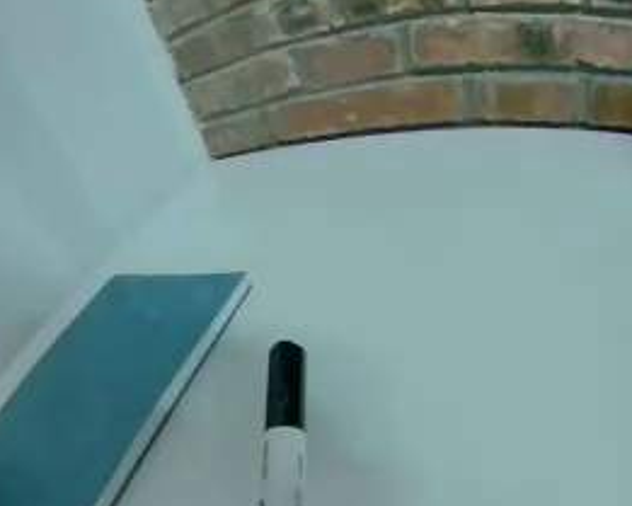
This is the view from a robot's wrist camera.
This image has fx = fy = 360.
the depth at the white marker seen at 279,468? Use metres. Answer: 0.112 m
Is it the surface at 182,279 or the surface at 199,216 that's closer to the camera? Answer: the surface at 182,279
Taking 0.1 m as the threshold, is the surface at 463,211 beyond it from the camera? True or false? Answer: true
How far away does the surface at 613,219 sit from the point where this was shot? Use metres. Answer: 0.223 m
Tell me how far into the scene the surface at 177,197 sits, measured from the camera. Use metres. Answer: 0.450 m
